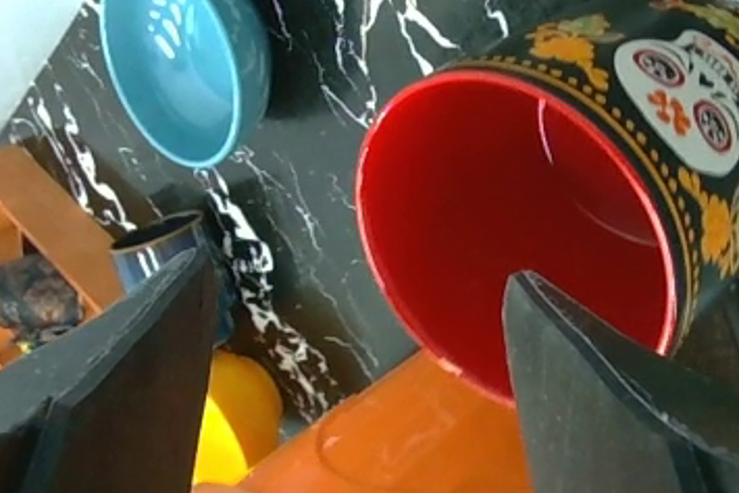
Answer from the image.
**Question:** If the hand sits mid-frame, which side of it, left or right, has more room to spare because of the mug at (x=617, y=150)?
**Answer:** left

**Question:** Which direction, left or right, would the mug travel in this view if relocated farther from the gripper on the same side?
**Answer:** right

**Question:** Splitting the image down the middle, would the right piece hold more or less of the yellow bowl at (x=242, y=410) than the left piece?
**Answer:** less

